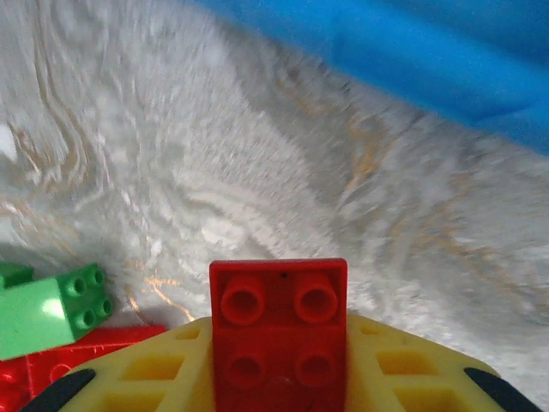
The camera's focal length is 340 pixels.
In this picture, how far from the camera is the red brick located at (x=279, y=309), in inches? Looks like 3.1 inches.
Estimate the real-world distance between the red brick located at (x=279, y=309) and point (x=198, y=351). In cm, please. Looks like 2.0 centimetres.
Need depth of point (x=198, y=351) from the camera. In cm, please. Depth: 7.1 centimetres.
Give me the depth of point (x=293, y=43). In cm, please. Close to 14.8 centimetres.
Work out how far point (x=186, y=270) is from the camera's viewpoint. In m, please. About 0.180 metres.
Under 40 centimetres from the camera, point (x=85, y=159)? yes
